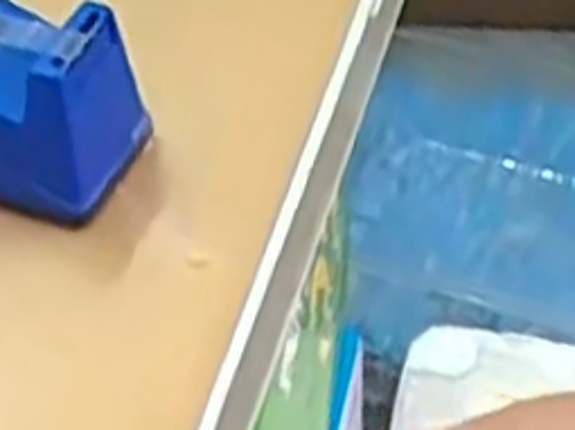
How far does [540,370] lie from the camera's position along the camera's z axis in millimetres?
923

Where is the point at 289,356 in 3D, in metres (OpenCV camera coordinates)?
(0.001, 0.058, 0.583)

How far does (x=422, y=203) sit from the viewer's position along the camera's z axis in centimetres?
122.2

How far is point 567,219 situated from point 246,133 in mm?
512

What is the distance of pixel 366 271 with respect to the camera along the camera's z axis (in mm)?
1029

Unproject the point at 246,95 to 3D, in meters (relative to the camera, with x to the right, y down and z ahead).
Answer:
(-0.021, -0.062, 0.738)

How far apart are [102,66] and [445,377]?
18.84 inches

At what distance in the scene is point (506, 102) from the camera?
122.0 centimetres

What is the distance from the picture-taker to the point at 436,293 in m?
1.04

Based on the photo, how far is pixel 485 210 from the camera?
3.984ft

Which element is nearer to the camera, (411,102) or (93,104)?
(93,104)

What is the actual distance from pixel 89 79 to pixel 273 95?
23.6cm

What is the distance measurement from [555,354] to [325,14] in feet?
1.11

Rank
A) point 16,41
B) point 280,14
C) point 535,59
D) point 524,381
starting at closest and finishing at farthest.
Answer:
point 16,41, point 280,14, point 524,381, point 535,59

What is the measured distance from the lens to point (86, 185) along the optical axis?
514 millimetres

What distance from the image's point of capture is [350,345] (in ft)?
2.76

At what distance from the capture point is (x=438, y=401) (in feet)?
3.02

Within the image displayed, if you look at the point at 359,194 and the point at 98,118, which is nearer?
the point at 98,118

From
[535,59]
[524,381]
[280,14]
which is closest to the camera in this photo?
[280,14]

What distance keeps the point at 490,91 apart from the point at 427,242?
13.9 centimetres

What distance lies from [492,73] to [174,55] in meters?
0.52

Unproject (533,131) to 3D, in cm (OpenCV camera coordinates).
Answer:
(21.0, -7.1, 122.6)

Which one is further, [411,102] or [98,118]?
[411,102]
